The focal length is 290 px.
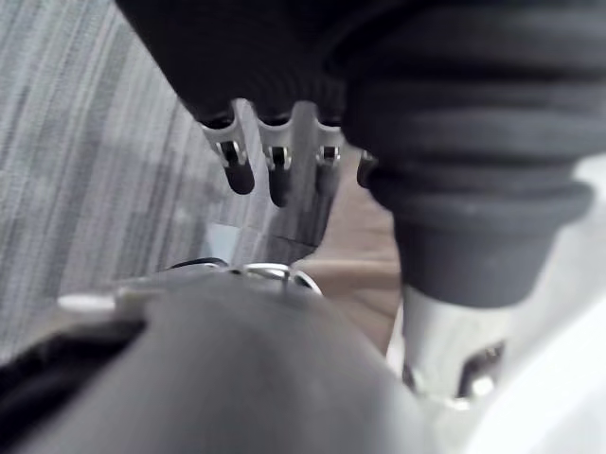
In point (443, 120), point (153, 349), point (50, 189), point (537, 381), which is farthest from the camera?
point (50, 189)

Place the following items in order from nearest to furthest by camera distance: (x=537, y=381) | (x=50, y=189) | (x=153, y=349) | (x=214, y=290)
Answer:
(x=153, y=349), (x=214, y=290), (x=537, y=381), (x=50, y=189)

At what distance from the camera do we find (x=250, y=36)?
61 millimetres

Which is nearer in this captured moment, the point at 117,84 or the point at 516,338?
the point at 516,338

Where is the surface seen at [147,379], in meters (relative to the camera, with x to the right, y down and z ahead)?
(-0.036, 0.032, 0.064)

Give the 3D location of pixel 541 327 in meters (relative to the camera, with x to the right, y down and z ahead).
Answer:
(0.144, 0.058, 0.179)

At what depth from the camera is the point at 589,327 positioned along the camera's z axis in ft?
0.57

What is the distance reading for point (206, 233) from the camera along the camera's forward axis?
553 millimetres

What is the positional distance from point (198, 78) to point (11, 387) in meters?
0.11

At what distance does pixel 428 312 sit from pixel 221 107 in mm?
84

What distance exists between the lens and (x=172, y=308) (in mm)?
87

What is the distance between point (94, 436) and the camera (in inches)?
2.06

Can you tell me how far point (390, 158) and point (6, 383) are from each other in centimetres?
13.7

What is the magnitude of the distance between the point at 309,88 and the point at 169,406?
0.259 ft

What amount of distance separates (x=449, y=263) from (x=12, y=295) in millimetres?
621

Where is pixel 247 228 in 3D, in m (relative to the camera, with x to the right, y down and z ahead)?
(-0.128, -0.014, 0.580)

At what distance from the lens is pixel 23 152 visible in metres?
0.46

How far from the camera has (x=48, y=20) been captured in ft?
1.60

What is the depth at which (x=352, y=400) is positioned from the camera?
2.79 inches

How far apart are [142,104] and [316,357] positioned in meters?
0.62

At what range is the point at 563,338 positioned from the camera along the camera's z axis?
0.581 feet

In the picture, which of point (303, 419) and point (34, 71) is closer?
point (303, 419)

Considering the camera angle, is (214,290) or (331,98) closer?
(331,98)
